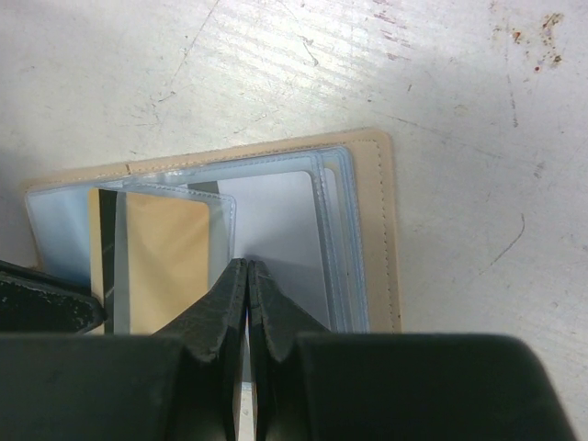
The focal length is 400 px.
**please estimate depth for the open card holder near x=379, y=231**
0.148 metres

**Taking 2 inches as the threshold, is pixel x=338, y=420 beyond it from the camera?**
no

